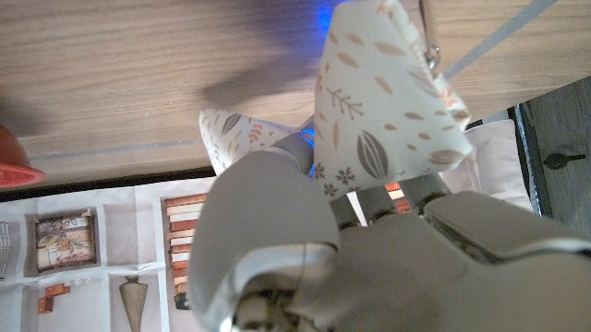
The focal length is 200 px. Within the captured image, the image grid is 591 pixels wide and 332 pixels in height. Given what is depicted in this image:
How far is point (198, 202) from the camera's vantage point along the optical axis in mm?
507

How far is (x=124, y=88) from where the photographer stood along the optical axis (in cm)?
16.7

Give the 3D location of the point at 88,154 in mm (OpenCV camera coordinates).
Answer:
(-326, -31, 321)

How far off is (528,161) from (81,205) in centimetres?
228.4

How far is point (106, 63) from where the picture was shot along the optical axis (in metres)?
0.138

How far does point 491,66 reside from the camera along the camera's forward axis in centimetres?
20.5

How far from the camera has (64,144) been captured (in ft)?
0.880

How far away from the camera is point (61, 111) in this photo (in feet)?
0.622

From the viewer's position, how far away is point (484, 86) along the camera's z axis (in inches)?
9.85

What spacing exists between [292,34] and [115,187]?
59.2 centimetres

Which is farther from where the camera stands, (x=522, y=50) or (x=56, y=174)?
(x=56, y=174)

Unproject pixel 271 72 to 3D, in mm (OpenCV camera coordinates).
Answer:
(-20, -80, 171)

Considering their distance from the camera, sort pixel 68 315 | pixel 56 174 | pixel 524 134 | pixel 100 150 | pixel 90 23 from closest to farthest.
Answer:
pixel 90 23 < pixel 100 150 < pixel 56 174 < pixel 68 315 < pixel 524 134

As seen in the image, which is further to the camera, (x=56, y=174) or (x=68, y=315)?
(x=68, y=315)

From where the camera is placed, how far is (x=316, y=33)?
13.5 cm

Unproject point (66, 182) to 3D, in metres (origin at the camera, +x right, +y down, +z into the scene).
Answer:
(-0.559, 0.013, 0.497)

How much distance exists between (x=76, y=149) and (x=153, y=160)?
10.7 cm

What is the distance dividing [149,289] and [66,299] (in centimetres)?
20.3

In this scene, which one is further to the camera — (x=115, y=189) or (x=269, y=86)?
(x=115, y=189)

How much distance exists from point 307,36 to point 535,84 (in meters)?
0.325

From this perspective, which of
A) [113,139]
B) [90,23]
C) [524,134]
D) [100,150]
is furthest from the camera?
[524,134]

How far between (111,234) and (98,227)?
0.037 meters

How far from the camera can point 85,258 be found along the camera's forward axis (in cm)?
50.8
